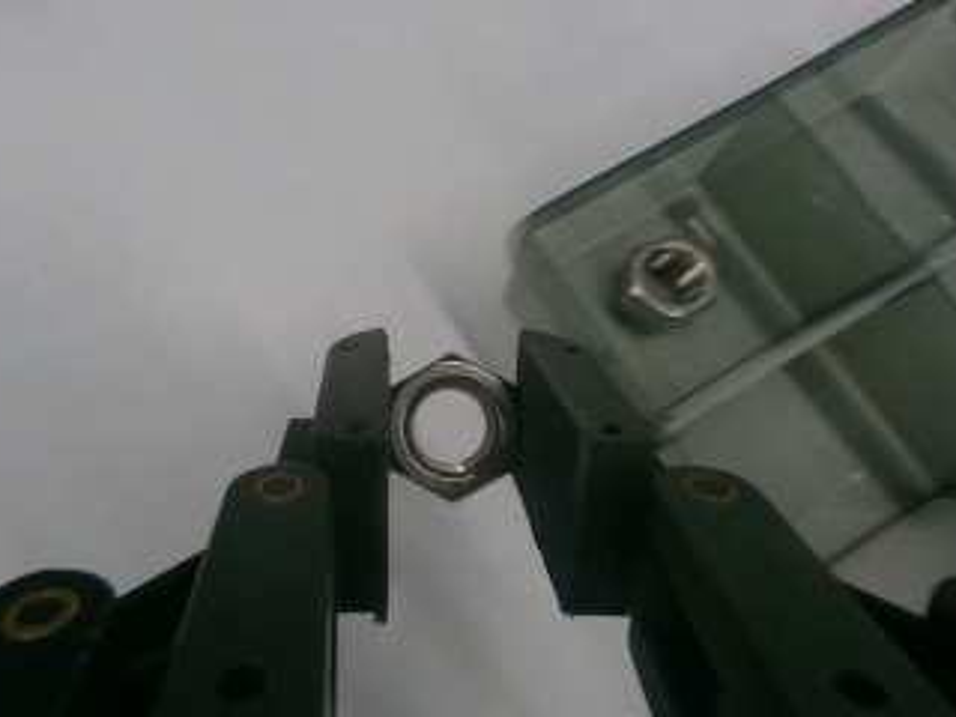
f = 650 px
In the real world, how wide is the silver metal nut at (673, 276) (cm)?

2.0 cm

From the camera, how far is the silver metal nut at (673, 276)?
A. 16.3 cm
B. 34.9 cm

A. 16.3 cm

